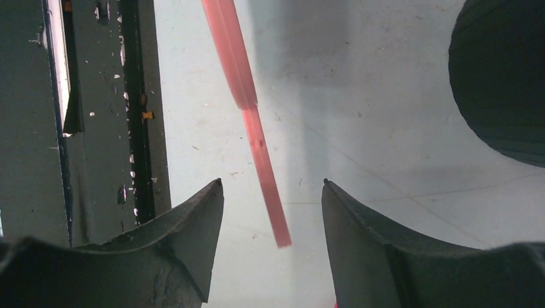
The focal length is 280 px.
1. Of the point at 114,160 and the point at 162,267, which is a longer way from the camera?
Farther: the point at 114,160
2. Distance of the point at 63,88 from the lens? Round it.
Maybe 9 inches.
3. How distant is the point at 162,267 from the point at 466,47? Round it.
I'd say 10 inches.
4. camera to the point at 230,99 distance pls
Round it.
Approximately 9 inches.
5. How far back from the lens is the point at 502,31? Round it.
Around 7 inches.
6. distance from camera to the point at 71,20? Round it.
It's roughly 9 inches from the lens.
